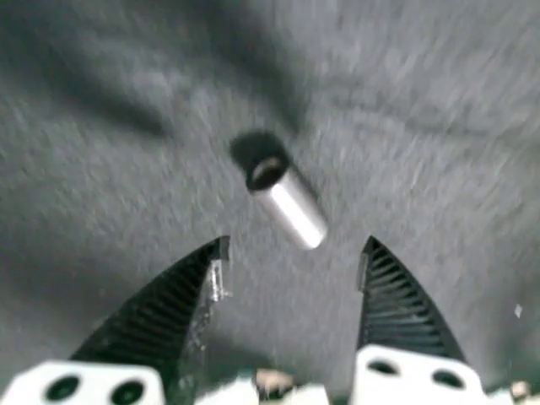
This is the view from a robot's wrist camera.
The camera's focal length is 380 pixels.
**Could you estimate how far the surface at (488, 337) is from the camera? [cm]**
22.2

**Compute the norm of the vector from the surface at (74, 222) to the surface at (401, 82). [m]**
0.121

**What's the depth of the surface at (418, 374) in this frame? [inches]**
2.9

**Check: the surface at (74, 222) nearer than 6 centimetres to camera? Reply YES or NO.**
NO

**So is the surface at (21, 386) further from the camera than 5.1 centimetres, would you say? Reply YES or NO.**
YES

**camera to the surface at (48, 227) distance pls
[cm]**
14.4

